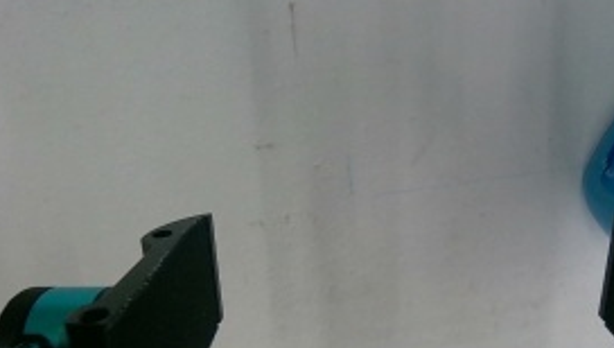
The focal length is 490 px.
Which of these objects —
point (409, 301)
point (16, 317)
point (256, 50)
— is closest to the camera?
point (16, 317)

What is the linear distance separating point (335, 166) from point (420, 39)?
0.051 meters

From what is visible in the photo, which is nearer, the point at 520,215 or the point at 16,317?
the point at 16,317

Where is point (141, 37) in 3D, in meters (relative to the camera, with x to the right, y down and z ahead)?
(-0.051, -0.042, 0.163)

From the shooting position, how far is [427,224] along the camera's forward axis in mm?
178

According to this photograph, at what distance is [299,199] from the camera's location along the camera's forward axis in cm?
17.5

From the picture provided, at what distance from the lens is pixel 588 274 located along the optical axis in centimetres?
18.5

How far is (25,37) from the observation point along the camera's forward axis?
162 millimetres

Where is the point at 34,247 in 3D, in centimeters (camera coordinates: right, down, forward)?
(-9.2, 2.5, 17.6)

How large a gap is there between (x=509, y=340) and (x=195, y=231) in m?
0.151

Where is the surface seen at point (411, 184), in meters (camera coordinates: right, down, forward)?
(0.038, 0.004, 0.175)

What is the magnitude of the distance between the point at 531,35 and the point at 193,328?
0.144 meters

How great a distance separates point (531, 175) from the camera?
0.575 ft

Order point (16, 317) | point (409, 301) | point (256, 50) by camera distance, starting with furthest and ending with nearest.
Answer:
point (409, 301) → point (256, 50) → point (16, 317)

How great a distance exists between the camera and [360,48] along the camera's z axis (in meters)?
0.164

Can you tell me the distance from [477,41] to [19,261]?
0.174m

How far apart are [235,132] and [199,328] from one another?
3.44 inches

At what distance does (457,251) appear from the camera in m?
0.181

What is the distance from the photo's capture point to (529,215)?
0.586 feet

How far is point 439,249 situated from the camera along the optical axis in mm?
181

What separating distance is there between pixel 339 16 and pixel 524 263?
11.5 centimetres

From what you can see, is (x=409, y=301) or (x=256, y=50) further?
(x=409, y=301)

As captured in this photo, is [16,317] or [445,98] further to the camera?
[445,98]
